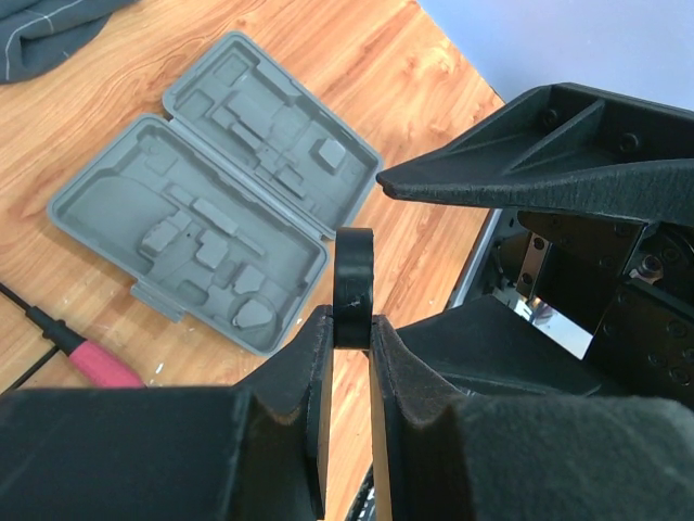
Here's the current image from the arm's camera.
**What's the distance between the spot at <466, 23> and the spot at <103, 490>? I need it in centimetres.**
74.9

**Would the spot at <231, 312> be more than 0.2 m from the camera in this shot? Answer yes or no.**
yes

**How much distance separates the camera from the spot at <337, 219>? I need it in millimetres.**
436

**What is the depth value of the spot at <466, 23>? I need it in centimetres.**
64.3

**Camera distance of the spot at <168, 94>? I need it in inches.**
14.1

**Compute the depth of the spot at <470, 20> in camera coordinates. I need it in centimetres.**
63.9

